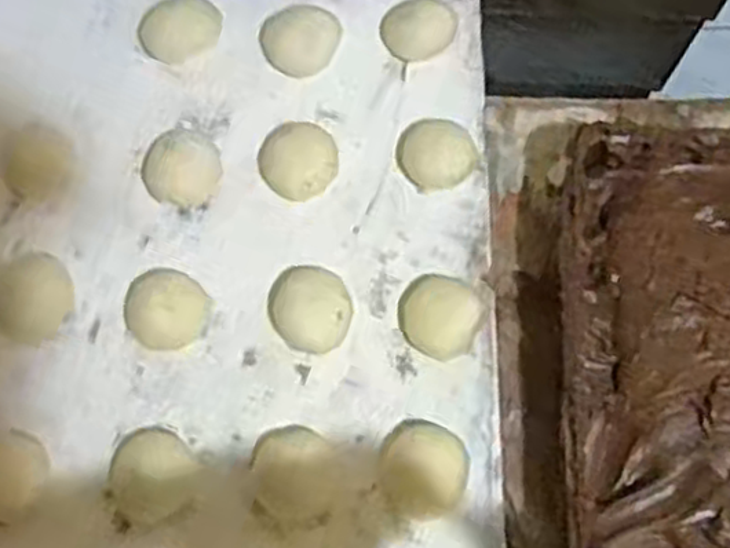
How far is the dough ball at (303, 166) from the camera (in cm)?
67.0
